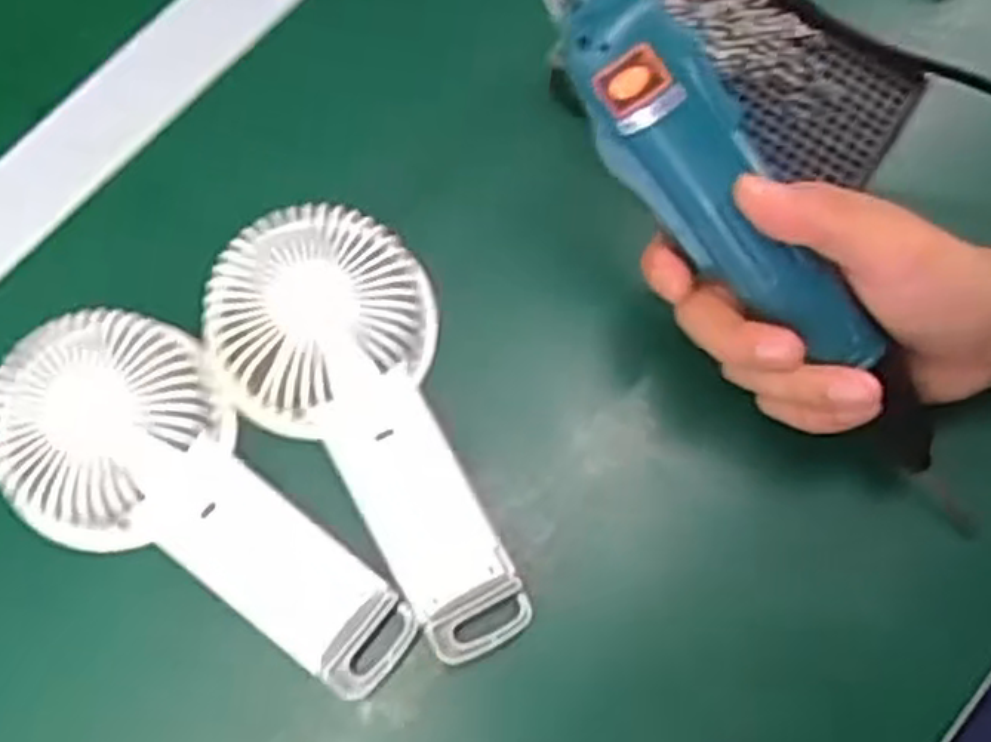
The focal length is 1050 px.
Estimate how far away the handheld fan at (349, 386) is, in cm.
39.7
